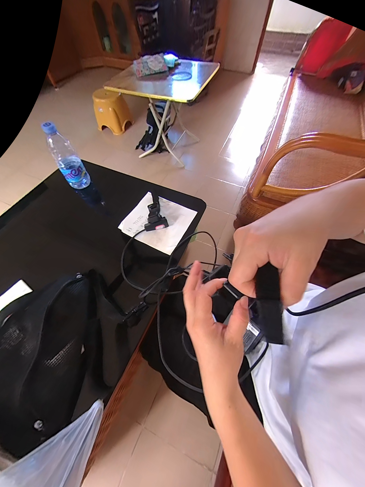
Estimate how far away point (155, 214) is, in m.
0.507
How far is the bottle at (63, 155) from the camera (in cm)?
53.6
